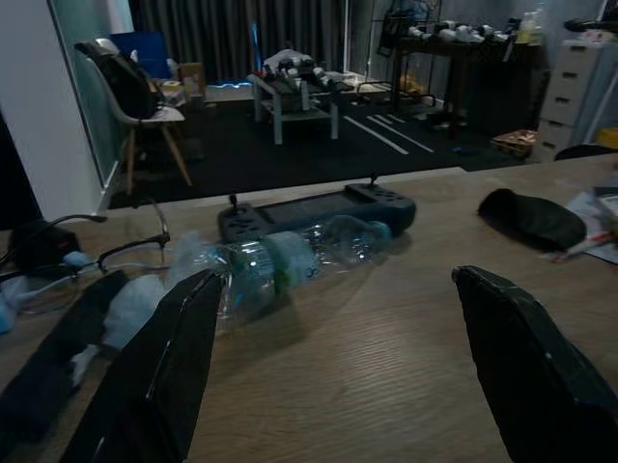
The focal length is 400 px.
(1) How far from the surface at (19, 327) is the surface at (329, 252)? Tell me briefly.
Solution: Estimated: 9.8 in.
(2) Please give distance of the surface at (229, 437) from the surface at (557, 226). Tell me briefly.
Solution: ~15.6 in
(3) Would you say the surface at (444, 218) or the surface at (72, 287) is farther from the camera? Tell me briefly.
Solution: The surface at (444, 218) is further.
(4) Give me the depth of the surface at (229, 437). Tell me briefly.
Solution: The surface at (229, 437) sits about 9.0 in away.
